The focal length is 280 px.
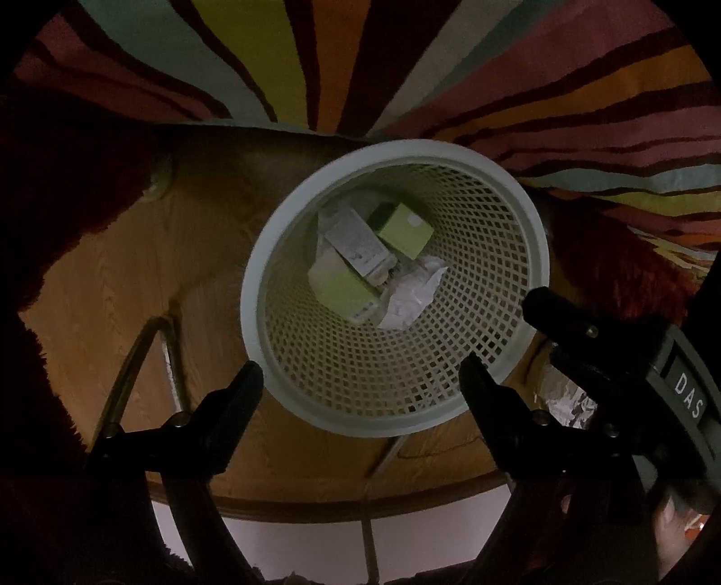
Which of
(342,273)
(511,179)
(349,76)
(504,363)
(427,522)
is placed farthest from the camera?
(427,522)

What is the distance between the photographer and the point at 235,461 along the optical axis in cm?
51.9

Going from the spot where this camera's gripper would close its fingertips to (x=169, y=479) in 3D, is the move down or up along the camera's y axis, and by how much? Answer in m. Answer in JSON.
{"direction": "down", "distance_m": 0.017}

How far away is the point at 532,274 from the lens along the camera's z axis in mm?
211

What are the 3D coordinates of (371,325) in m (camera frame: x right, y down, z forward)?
(0.014, 0.041, 0.350)

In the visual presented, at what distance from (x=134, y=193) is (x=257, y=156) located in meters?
0.180

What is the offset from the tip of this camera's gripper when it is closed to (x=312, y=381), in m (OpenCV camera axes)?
(-0.041, 0.042, 0.097)

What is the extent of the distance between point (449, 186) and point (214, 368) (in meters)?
0.449

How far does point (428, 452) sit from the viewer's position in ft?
2.029

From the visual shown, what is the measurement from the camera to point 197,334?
0.394 m

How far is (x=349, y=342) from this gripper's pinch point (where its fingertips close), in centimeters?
18.4

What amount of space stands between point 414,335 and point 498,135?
0.246 metres

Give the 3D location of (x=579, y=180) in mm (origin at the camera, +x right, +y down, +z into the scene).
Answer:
(177, -91, 158)

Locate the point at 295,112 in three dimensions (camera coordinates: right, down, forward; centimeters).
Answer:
(-4.7, -13.2, 16.9)

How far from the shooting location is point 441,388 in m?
0.265

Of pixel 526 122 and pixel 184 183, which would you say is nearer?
pixel 526 122

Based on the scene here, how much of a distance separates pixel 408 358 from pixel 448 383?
0.185 feet

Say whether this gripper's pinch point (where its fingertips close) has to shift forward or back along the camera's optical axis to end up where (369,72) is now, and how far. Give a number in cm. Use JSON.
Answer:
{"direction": "back", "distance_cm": 3.3}

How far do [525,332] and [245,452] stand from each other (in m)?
0.598

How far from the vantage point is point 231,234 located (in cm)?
35.2

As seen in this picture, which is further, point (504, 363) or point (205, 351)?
point (205, 351)

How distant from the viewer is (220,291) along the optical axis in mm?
378

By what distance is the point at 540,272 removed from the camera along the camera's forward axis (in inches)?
7.93

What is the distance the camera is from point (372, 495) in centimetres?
66.9

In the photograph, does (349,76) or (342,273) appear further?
(342,273)

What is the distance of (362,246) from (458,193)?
0.113 m

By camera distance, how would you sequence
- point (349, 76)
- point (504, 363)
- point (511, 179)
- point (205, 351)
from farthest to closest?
1. point (205, 351)
2. point (504, 363)
3. point (511, 179)
4. point (349, 76)
